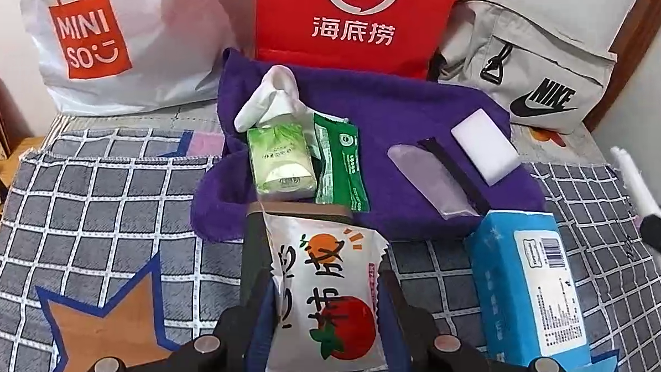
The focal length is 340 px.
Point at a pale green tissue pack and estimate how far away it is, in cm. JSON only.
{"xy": [282, 172], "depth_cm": 29.6}
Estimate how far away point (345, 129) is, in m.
0.36
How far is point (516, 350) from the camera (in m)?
0.21
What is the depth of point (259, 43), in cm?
37.4
